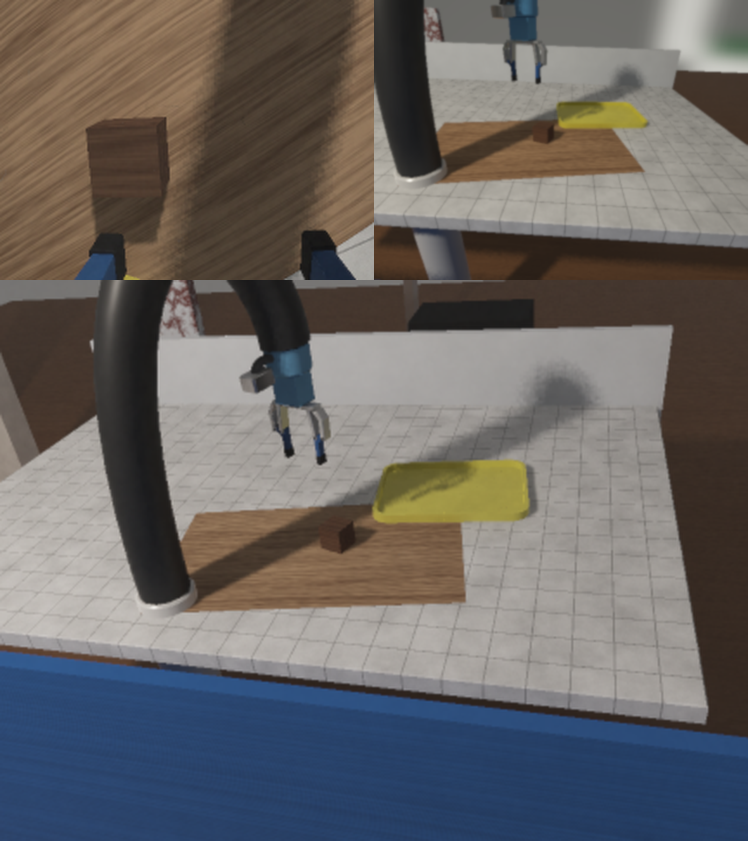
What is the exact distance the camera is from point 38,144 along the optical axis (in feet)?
0.966

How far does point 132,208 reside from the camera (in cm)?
29.6

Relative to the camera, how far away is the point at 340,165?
0.918ft

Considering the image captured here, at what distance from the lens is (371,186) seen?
11.05 inches

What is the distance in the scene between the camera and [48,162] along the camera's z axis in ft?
0.971
